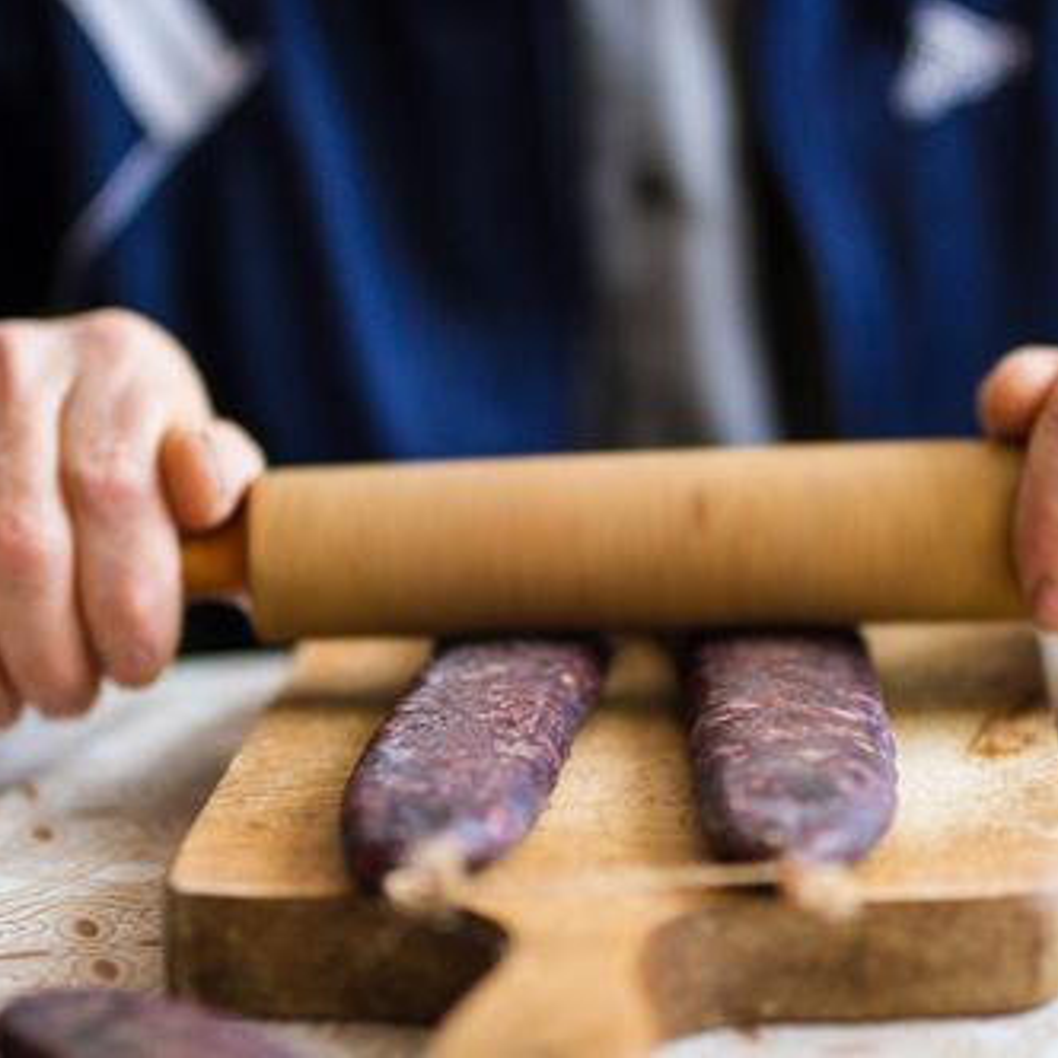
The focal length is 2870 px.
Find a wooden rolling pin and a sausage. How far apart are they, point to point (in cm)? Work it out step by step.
Wooden rolling pin: pixel (626, 540), depth ~ 83.4 cm
Sausage: pixel (466, 753), depth ~ 72.1 cm
Gap across the image ~ 6.7 cm
Depth gap = 83.4 - 72.1 = 11.3 cm
Total distance = sqrt(gap across the image**2 + depth gap**2) = sqrt(6.7**2 + 11.3**2) = 13.1 cm
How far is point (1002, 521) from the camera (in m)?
0.824
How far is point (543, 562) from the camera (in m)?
0.833
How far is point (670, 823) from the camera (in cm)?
72.7
